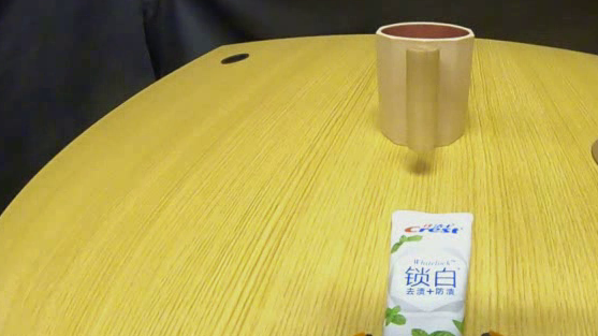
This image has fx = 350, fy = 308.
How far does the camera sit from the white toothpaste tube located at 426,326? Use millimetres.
121
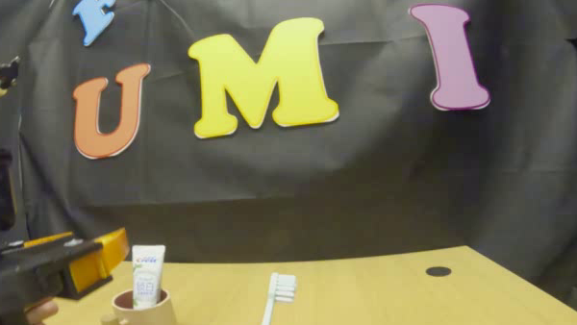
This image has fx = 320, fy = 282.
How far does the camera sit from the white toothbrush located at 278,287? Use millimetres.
165
